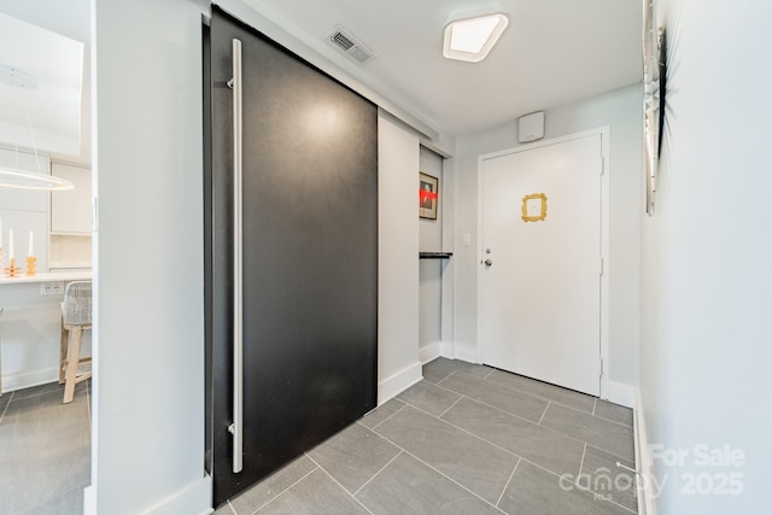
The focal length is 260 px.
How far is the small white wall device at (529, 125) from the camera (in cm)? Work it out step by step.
Edges: (531, 113), (531, 142)
Physical size ≈ 25.7 cm
Size in the image = 142 - 113 = 29 px
Depth = focal length · physical size / size in the image = 260 · 25.7 / 29 = 230.4 cm
